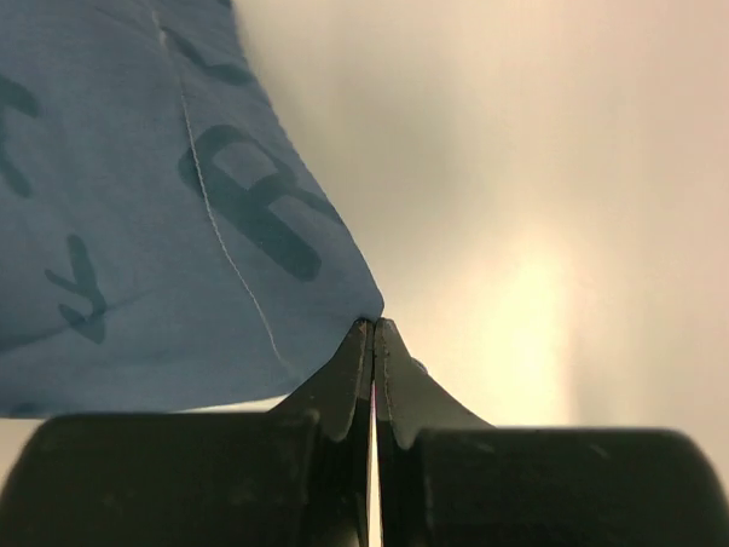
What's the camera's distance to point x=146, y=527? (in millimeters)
30
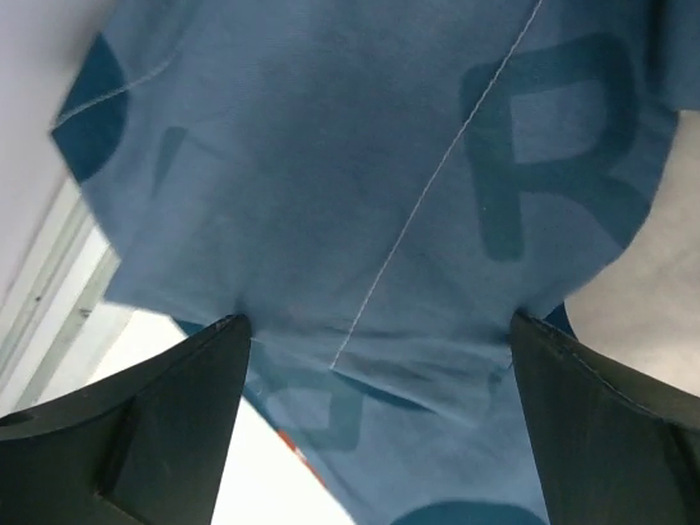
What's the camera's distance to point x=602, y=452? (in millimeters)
87
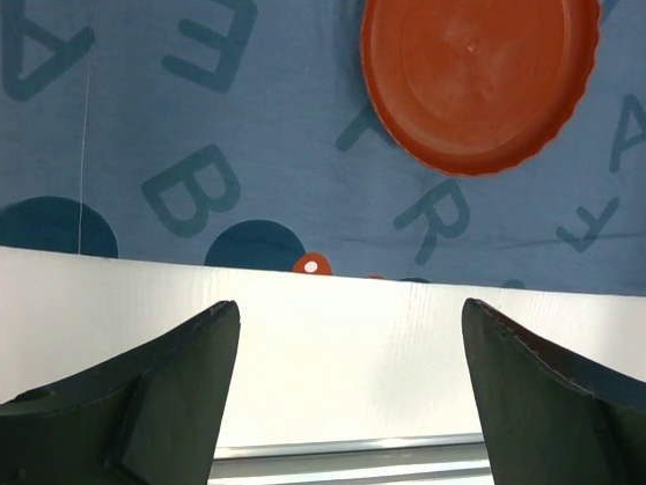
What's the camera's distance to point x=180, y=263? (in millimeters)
310
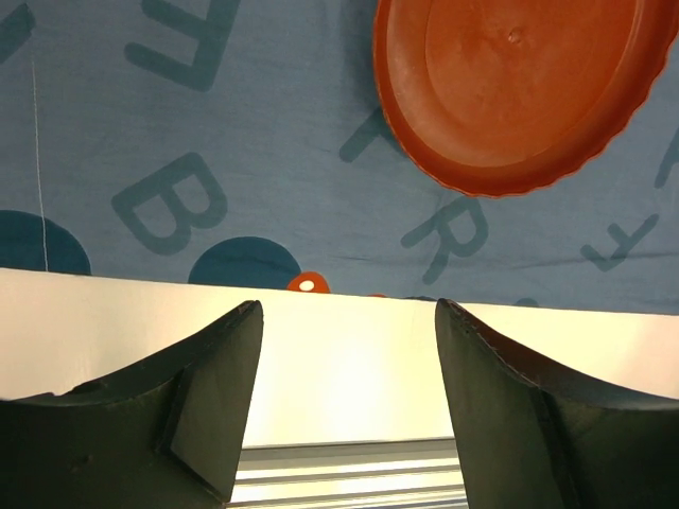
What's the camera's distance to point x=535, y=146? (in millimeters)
256
